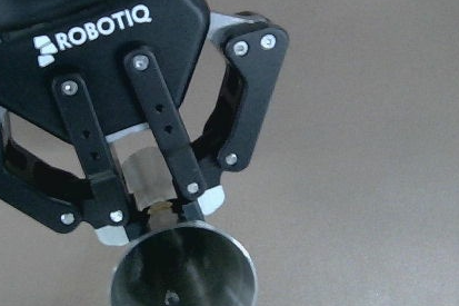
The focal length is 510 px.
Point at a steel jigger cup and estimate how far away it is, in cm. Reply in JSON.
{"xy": [187, 267], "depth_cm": 18.0}
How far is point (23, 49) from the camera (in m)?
0.167
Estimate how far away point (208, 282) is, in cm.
17.6
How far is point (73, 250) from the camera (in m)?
0.364
